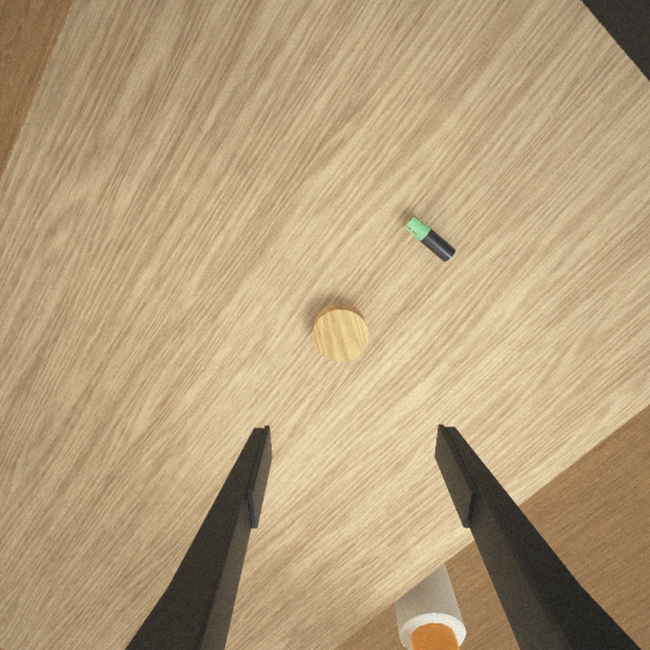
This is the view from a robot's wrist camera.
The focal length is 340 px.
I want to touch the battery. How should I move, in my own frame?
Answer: Estimate: 76 mm right, 61 mm up and 185 mm forward.
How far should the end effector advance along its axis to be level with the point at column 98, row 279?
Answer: 202 mm forward.
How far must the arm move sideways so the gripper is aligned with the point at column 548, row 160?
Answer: Roughly 173 mm right for the point at column 548, row 160.
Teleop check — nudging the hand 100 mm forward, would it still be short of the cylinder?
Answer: Yep
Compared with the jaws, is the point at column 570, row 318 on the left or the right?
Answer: Right, I think.
